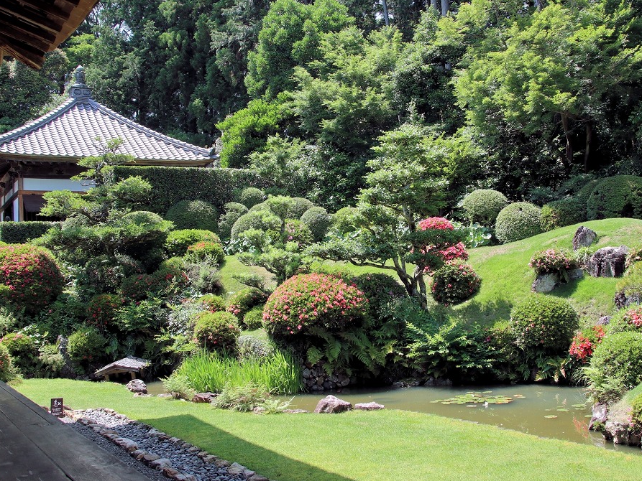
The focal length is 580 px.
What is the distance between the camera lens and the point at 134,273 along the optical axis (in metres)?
14.3

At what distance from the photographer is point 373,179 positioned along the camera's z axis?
39.1 feet

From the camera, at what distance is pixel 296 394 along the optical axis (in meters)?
10.4

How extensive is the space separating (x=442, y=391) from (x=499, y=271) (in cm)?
387

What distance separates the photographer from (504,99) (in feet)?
55.7

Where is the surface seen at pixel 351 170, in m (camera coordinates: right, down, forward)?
(1.17, -2.61, 21.80)

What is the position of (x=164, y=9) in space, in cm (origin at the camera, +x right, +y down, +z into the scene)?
(-978, -1447, 3712)

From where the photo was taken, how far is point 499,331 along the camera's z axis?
10.7 metres

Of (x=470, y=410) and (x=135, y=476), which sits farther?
(x=470, y=410)

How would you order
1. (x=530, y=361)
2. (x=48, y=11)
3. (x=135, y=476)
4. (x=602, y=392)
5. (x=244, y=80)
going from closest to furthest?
(x=135, y=476), (x=48, y=11), (x=602, y=392), (x=530, y=361), (x=244, y=80)

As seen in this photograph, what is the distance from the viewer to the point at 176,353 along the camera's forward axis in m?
12.1

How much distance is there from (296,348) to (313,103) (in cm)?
1563

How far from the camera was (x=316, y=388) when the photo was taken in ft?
35.1

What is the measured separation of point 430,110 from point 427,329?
1387cm

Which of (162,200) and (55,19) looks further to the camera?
(162,200)

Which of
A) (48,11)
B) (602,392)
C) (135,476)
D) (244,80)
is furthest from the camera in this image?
(244,80)

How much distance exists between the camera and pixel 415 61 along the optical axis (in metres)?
22.6

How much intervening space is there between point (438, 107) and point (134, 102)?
80.2 ft

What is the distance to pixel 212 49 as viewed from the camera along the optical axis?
3481cm

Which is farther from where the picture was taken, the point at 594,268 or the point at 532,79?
the point at 532,79

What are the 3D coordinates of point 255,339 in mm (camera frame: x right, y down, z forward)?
(-1249, 1913, 11285)

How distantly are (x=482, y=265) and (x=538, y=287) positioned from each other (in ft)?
5.32

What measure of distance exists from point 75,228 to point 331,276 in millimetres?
6197
